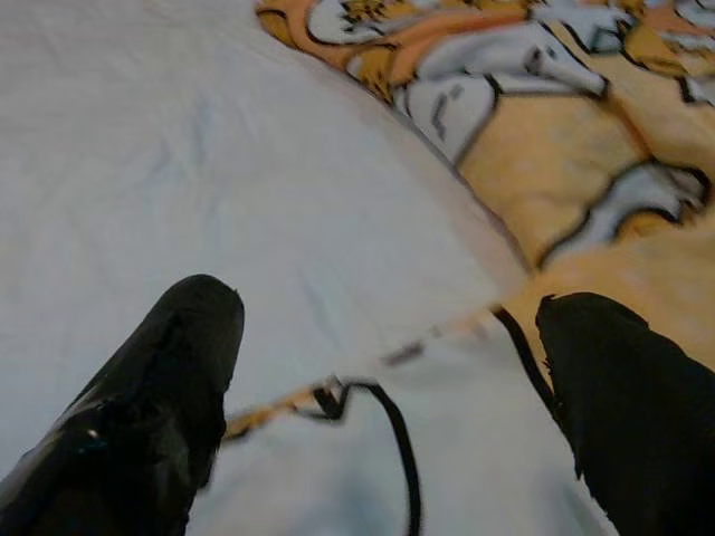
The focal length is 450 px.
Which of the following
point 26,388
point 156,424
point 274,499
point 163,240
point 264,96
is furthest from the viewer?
point 264,96

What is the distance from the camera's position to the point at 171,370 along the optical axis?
67mm

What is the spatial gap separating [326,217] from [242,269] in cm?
7.3

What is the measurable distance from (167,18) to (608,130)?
0.583 meters

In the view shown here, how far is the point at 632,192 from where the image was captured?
28.2 centimetres

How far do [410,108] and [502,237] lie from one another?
16.0 cm

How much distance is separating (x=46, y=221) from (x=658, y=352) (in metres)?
0.384

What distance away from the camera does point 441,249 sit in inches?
11.83

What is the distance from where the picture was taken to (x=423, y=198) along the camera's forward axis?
0.339m

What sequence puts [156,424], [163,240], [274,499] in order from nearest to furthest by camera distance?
[156,424] → [274,499] → [163,240]

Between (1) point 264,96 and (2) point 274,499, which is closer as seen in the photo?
(2) point 274,499

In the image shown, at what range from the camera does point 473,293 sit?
0.269 meters

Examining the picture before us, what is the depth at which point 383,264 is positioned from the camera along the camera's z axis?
0.968ft

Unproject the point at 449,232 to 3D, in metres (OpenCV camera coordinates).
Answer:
(0.063, -0.022, 0.311)

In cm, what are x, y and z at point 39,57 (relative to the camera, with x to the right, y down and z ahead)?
(-37.2, -24.4, 52.7)

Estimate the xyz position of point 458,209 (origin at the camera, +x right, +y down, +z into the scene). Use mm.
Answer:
(73, -40, 326)

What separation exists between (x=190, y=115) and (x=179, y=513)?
430mm

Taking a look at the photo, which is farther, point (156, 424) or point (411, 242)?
point (411, 242)

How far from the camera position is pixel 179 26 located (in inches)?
23.23

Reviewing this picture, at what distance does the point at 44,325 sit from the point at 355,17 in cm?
41.8

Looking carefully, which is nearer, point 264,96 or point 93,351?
point 93,351

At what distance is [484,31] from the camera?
1.198ft

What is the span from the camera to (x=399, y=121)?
0.417 meters
